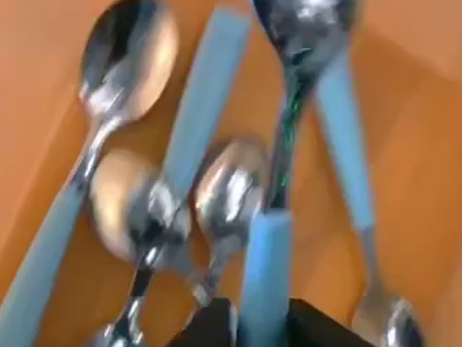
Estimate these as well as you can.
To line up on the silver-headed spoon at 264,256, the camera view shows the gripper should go up.
